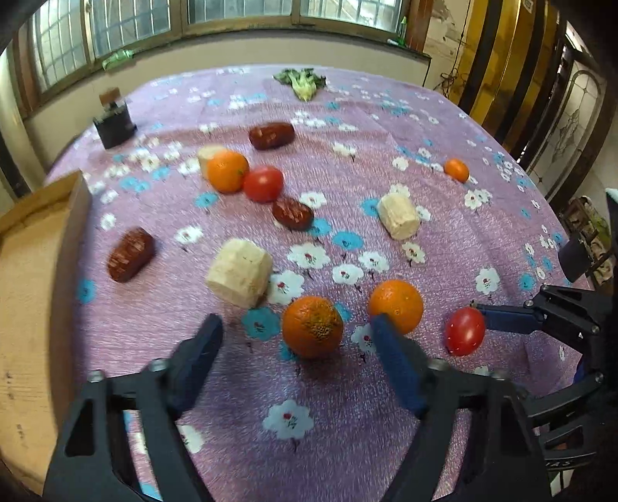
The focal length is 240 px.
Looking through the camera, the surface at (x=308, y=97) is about 32.8 centimetres away.
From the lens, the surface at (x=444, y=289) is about 15.4 centimetres away.
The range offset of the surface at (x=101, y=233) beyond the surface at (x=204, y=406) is 6.1 centimetres.
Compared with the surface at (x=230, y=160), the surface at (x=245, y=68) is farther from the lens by 29.7 centimetres.
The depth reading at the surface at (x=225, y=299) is 13.6 centimetres.
